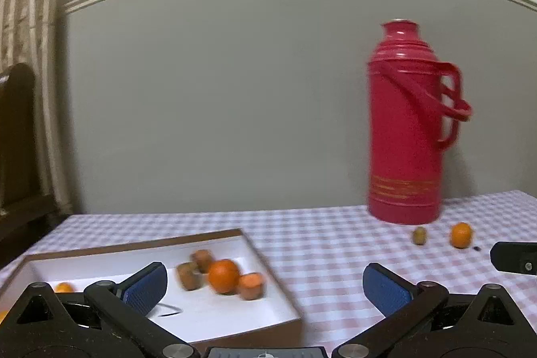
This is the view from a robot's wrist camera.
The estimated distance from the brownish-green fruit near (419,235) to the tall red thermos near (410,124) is 18.2 cm.
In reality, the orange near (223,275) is 3.7 cm wide.
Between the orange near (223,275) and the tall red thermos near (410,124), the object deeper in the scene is the tall red thermos.
